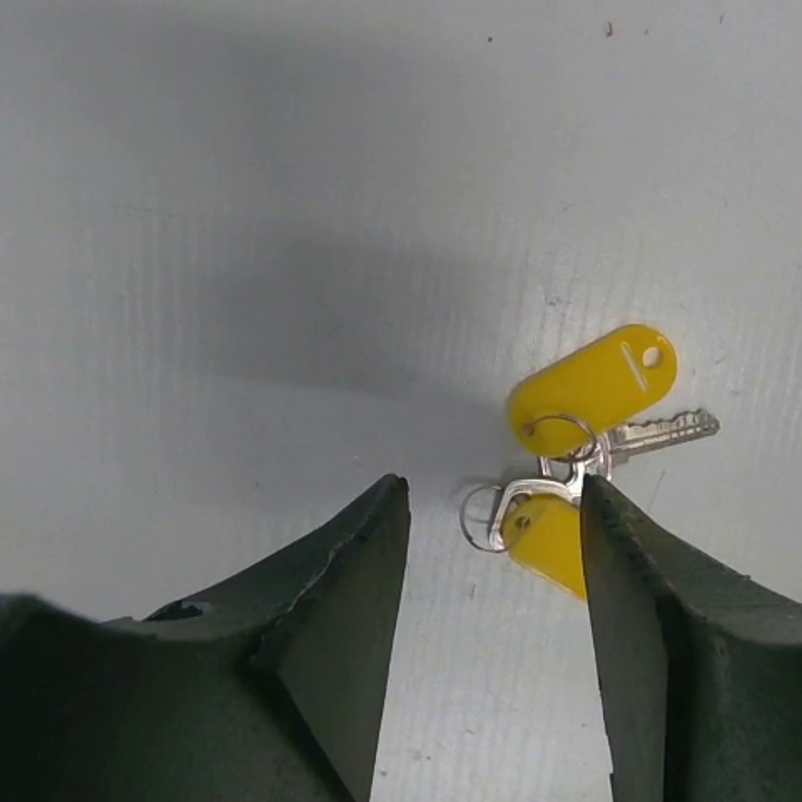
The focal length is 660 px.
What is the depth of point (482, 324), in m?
0.169
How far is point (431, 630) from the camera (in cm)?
18.6
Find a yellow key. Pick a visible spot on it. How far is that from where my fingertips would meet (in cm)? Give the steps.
Where the fingertips would meet: at (497, 487), depth ≈ 14.9 cm
Yellow key: at (624, 371), depth ≈ 17.5 cm
Forward = object depth − fingertip depth = 17.5 − 14.9 = 2.6 cm
Right of the fingertips ≈ 3.4 cm
Down from the fingertips ≈ -2.8 cm
Straight-line distance = √(forward² + right² + down²) = √(2.6² + 3.4² + (-2.8)²) = 5.1 cm
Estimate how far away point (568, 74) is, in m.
0.160
